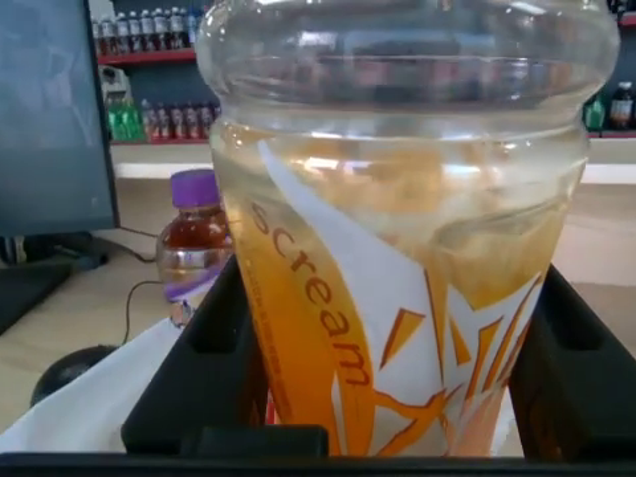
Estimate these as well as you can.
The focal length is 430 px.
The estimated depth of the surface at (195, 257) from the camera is 25.1 cm.
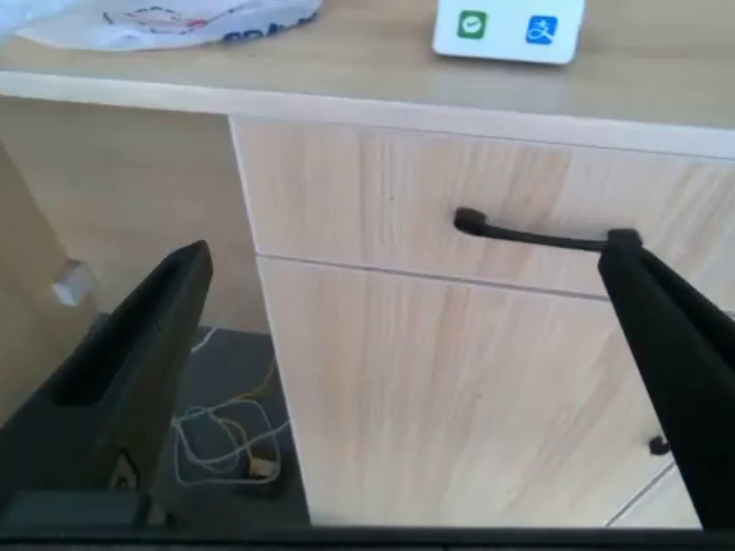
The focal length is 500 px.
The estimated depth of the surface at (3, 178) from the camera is 105.9 cm.
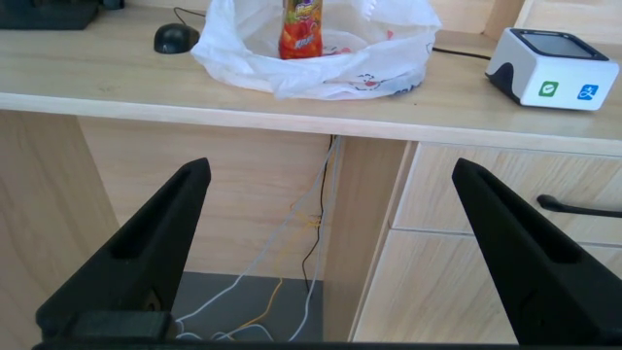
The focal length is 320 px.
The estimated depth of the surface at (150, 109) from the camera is 33.6 cm.
